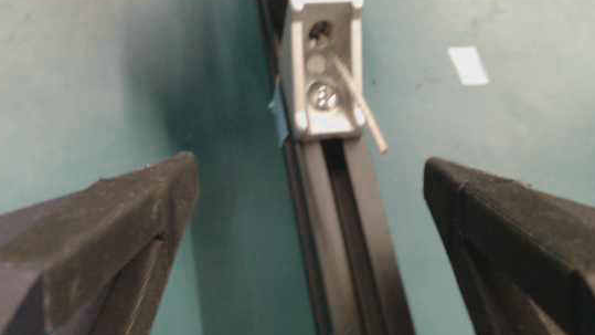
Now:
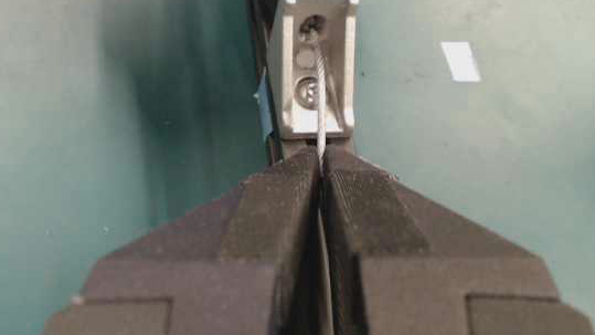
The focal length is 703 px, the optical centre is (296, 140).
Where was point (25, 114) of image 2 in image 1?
[56, 135]
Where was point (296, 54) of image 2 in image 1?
[306, 60]
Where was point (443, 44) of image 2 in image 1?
[451, 50]
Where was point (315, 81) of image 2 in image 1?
[325, 85]
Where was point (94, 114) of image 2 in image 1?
[120, 132]
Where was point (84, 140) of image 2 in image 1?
[112, 157]
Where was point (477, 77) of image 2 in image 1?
[485, 80]
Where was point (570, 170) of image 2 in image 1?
[581, 164]
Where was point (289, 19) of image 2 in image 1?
[298, 25]
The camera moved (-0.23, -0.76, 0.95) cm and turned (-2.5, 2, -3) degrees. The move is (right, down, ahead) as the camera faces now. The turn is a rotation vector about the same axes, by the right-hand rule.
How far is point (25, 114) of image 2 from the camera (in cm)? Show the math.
Match in image 1: (56, 135)
Lens distortion: small
With the camera's turn undone = (56, 135) rotated by (2.5, -2, 3) degrees = (29, 91)
Parallax in y = 91 - 114 = -23 px
Pixels from centre = 91 - 140 = -49 px
Depth = (focal length × move down - pixels from centre × move ahead) / parallax = (703 × (-0.76) - (-49) × 0.95) / (-23) = (-534.28 - (-46.55)) / (-23) = -487.73 / (-23) = 21.2 cm
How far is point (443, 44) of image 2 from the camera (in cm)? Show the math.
Match in image 1: (451, 50)
Lens distortion: small
With the camera's turn undone = (451, 50) rotated by (2.5, -2, 3) degrees = (432, 27)
Parallax in y = 27 - 44 = -17 px
Pixels from centre = 27 - 140 = -113 px
Depth = (focal length × move down - pixels from centre × move ahead) / parallax = (703 × (-0.76) - (-113) × 0.95) / (-17) = (-534.28 - (-107.35)) / (-17) = -426.93 / (-17) = 25.1 cm
